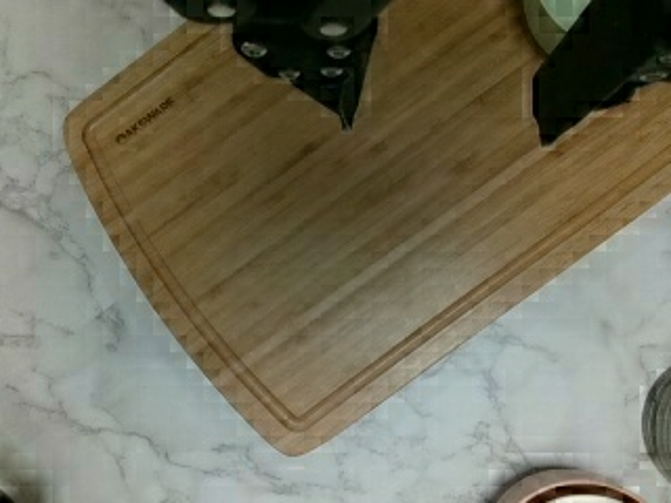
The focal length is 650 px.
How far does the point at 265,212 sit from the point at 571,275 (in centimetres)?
21.7

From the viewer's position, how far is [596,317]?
1.473 ft

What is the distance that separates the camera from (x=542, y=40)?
1.470ft

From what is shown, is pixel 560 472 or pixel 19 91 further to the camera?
pixel 19 91

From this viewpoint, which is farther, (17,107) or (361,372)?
(17,107)

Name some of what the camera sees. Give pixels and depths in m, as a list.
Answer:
- cutting board (372, 242): 0.447 m

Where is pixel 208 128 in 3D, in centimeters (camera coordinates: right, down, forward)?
(-9.1, -8.8, 46.0)

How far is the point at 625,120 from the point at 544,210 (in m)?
0.085

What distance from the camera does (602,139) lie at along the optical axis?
1.484 ft

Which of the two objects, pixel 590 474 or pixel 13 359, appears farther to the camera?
pixel 13 359

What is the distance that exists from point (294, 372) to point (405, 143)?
17.6cm

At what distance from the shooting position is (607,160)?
0.451m

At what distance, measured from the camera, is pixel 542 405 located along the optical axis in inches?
17.56

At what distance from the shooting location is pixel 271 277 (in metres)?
0.447

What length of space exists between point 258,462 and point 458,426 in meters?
0.140

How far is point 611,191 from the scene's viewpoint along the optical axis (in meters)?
0.450

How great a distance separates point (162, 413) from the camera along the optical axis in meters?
0.458

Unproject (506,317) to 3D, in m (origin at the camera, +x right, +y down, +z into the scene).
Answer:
(0.118, 0.046, 0.452)
